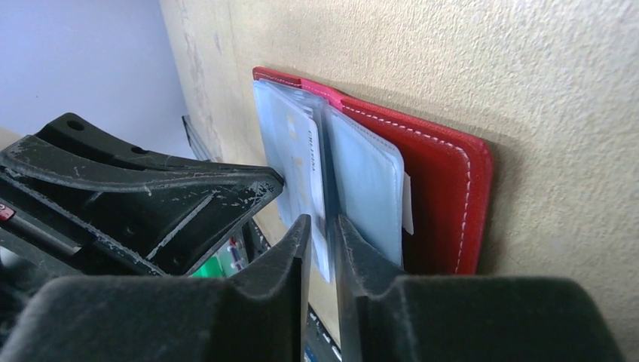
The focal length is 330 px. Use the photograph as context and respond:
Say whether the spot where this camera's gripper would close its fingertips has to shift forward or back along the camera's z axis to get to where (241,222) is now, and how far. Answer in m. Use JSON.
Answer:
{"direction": "forward", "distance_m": 0.032}

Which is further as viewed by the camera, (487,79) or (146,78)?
(146,78)

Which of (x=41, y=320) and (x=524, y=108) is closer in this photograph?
(x=41, y=320)

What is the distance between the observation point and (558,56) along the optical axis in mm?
59

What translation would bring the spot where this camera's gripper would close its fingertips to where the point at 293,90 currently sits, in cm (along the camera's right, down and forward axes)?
(-1.3, -6.0, 0.1)

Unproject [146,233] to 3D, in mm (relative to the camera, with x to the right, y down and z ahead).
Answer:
(-95, 25, 173)

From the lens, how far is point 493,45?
0.228 ft

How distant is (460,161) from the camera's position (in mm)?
80

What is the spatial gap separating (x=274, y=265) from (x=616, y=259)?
73 millimetres

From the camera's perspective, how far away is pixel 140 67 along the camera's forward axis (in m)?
0.577

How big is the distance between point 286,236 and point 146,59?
0.607 m

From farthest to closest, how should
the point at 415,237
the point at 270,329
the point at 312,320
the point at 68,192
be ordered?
1. the point at 312,320
2. the point at 68,192
3. the point at 415,237
4. the point at 270,329

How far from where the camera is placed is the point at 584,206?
6.3 cm

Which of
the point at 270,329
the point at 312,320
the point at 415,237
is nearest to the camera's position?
the point at 270,329

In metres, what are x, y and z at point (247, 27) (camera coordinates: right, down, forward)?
(-0.047, -0.096, 0.196)

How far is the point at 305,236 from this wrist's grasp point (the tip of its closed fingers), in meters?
0.037

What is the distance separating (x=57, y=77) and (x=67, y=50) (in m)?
0.046

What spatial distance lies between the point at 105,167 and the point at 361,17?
13.9 cm

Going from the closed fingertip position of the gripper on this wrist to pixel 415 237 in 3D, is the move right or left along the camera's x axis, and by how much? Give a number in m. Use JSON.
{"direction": "right", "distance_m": 0.031}

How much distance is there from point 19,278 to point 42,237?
0.041 m

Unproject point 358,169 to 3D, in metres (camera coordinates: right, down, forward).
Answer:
(0.011, -0.006, 0.113)

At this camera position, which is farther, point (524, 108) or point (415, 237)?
point (415, 237)

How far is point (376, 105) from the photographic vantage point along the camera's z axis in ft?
0.357

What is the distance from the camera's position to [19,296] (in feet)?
0.567

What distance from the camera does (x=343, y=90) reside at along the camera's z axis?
0.413 ft

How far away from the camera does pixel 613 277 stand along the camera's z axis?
62 millimetres

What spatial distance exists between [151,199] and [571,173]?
0.172 metres
